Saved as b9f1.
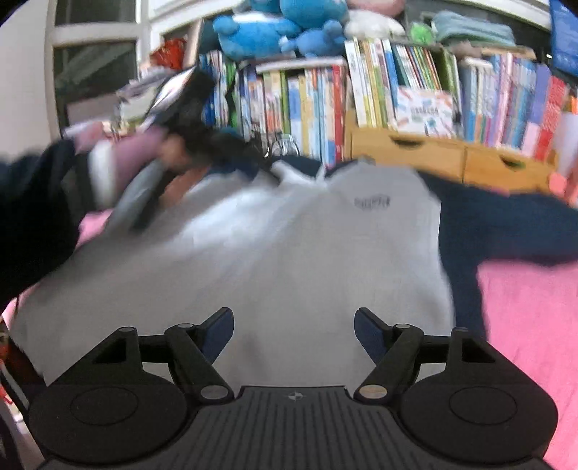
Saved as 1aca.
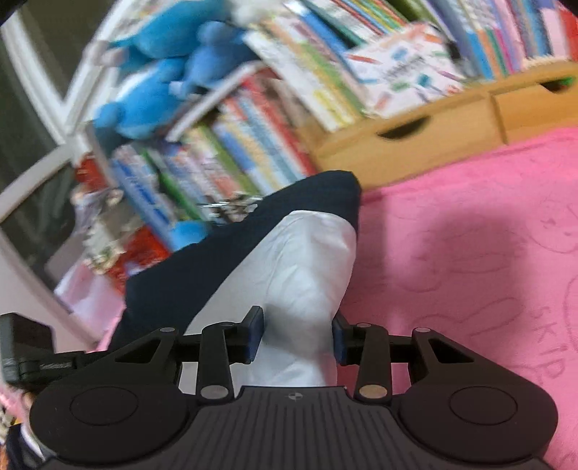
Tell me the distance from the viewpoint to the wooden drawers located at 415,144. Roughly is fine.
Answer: 28 cm
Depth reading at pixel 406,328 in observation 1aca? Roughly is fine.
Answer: 19 cm
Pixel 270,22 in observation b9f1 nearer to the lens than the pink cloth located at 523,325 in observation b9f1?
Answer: Nope
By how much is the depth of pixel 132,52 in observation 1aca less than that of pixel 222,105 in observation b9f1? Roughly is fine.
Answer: 26 cm
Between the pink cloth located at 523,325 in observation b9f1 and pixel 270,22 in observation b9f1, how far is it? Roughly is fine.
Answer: 67 cm
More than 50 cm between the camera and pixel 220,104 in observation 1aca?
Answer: Nope
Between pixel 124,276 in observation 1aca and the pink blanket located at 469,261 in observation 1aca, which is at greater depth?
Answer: Pixel 124,276 in observation 1aca
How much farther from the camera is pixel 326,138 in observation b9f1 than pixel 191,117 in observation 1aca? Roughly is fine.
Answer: 19 cm
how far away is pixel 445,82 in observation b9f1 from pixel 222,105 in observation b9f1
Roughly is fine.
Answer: 49 cm
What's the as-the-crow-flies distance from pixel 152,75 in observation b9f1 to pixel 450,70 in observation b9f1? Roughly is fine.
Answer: 66 cm
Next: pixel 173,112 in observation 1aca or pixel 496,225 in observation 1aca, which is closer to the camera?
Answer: Pixel 496,225 in observation 1aca
